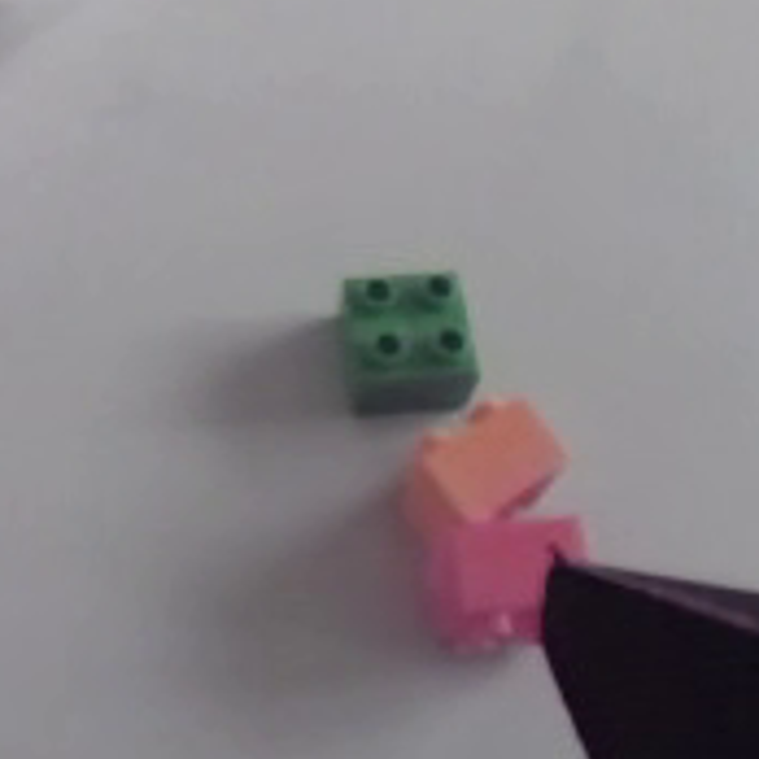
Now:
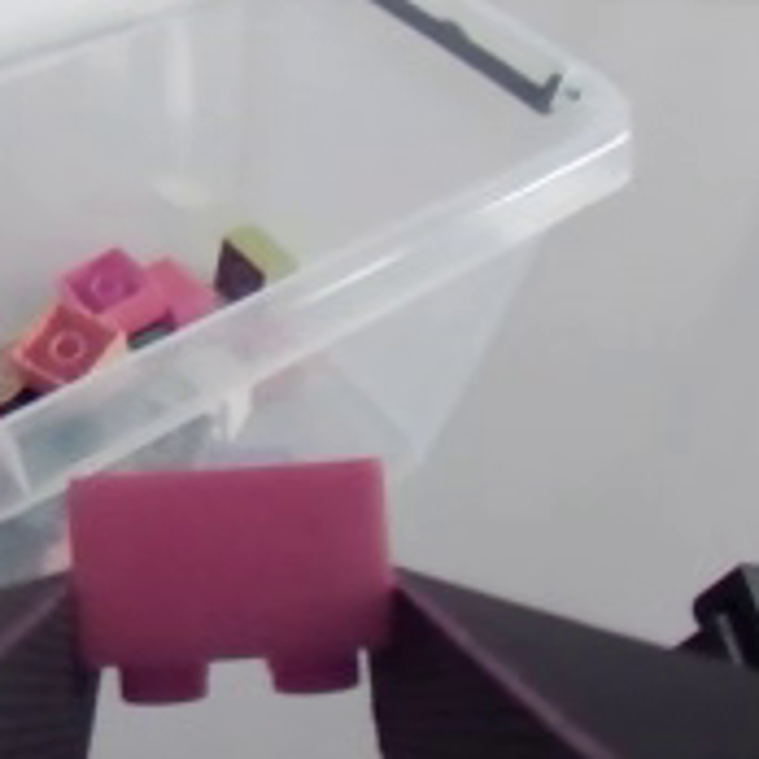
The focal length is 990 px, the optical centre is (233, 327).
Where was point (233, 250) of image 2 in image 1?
out of view
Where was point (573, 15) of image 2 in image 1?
out of view
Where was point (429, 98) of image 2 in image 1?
out of view
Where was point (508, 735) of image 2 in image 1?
on the gripper
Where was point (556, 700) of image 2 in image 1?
on the gripper
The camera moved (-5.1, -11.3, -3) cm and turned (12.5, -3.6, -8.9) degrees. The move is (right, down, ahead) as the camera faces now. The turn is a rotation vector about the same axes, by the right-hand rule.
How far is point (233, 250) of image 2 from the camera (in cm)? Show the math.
Same point in image 1: out of view, so can't triangulate
Depth ~ 44.0 cm
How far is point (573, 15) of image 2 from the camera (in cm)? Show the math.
Same point in image 1: out of view, so can't triangulate
Depth ~ 68.1 cm
